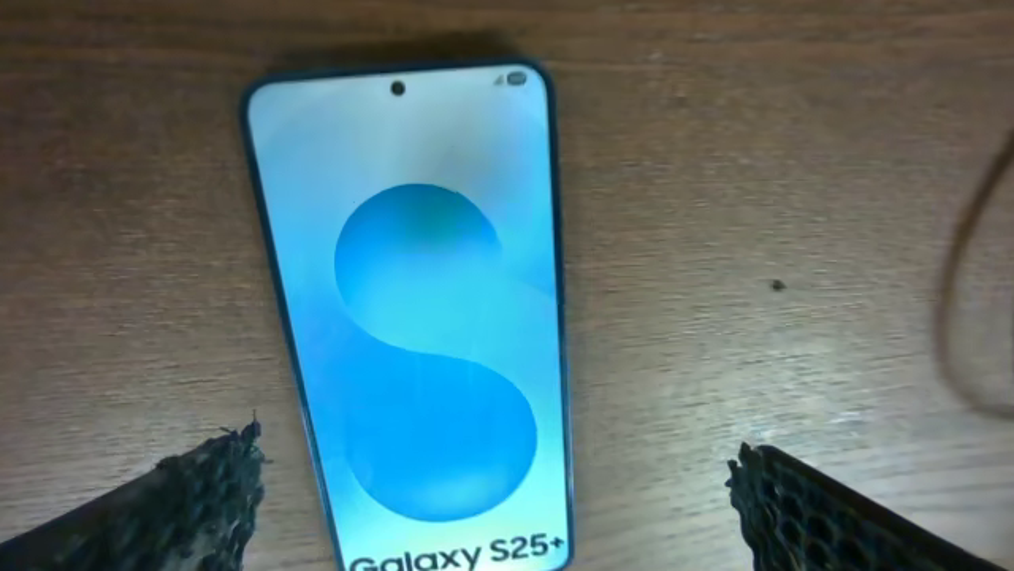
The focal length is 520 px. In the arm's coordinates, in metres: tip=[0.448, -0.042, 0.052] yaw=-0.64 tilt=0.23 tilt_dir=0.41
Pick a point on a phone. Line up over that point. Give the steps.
Phone: at (415, 302)
Going straight down, the gripper lands at: (483, 360)
Gap right in the picture ≈ -0.018 m
Gap up in the picture ≈ 0.018 m
Picture right, in the arm's axes = (cos(yaw), sin(yaw)) = (cos(-0.64), sin(-0.64)) = (0.802, -0.597)
Picture up, in the arm's axes = (-sin(yaw), cos(yaw)) = (0.597, 0.802)
Move = gap right × picture right + gap up × picture up = -0.018 × (0.802, -0.597) + 0.018 × (0.597, 0.802) = (-0.004, 0.025) m
New position = tip + move = (0.448, -0.042) + (-0.004, 0.025) = (0.444, -0.017) m
Length of the move = √((-0.004)² + 0.025²) = 0.025 m
Lined up before the move (within 0.02 m)? 0.025 ≥ 0.02, so no
